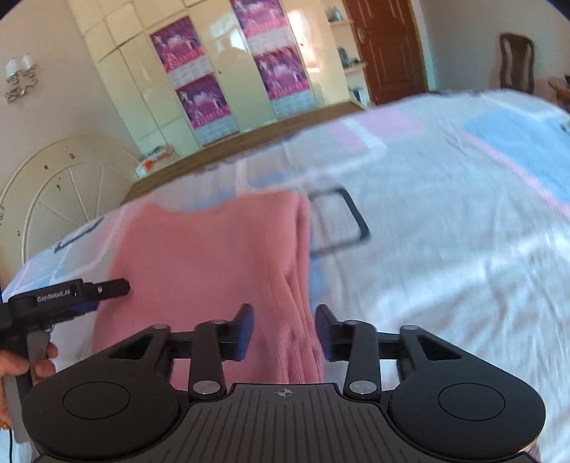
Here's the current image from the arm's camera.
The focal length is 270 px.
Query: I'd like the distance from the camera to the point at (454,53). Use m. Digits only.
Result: 1.80
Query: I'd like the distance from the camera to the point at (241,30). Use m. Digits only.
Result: 1.70
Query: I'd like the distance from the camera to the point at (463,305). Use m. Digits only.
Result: 0.17
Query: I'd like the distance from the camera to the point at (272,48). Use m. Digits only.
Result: 1.84
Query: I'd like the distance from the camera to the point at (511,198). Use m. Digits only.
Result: 0.22
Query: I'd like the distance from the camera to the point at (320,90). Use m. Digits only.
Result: 2.15
